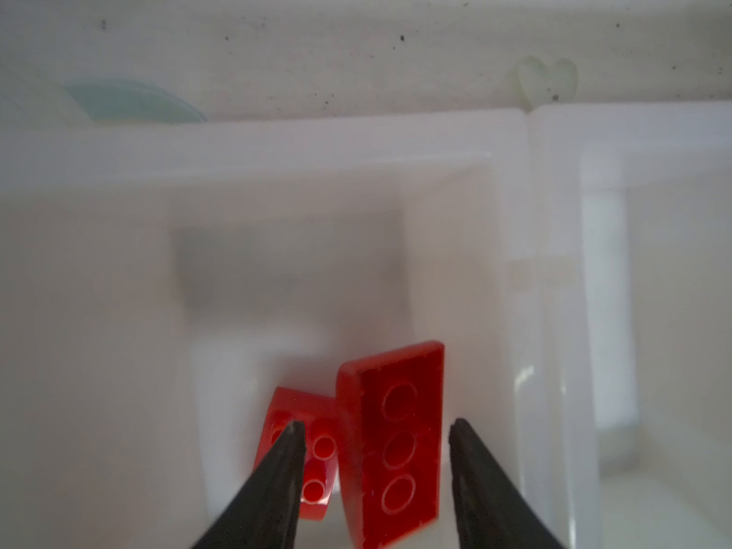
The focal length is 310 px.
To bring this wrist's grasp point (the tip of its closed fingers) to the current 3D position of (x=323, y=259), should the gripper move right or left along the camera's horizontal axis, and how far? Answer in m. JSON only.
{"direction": "left", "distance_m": 0.024}

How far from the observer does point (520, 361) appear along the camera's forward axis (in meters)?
0.075

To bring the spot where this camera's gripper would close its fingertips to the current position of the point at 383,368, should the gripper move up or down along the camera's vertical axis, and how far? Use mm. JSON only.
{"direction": "up", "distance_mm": 23}

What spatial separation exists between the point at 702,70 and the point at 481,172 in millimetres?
199

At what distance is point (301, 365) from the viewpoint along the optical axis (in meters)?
0.141

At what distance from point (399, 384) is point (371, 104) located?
116 millimetres

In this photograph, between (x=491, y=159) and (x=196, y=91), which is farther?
(x=196, y=91)

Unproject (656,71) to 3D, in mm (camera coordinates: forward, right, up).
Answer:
(157, 159, 104)

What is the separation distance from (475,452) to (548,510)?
23mm

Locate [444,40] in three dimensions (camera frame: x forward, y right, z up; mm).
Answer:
(143, 38, 105)

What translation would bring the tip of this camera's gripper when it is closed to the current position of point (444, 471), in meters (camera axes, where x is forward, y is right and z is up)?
(0.018, 0.024, -0.020)

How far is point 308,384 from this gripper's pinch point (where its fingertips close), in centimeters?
5.5

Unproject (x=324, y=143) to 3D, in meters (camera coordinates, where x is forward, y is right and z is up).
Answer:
(0.067, -0.009, 0.027)

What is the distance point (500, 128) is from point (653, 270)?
137 millimetres

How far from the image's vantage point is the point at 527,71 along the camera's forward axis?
149mm

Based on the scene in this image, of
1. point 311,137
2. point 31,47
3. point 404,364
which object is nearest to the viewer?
point 311,137

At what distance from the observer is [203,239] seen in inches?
5.29

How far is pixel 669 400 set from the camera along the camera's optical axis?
146 millimetres

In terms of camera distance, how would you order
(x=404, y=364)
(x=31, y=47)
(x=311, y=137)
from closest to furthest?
(x=311, y=137) → (x=404, y=364) → (x=31, y=47)

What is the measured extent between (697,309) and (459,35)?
160mm

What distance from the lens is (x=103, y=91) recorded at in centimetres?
12.8

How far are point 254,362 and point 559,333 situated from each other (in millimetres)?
118

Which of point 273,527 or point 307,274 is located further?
point 307,274

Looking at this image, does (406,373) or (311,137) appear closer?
(311,137)

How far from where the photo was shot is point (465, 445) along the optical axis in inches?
3.24

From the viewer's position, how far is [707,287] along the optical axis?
124mm

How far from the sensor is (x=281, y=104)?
13.6cm
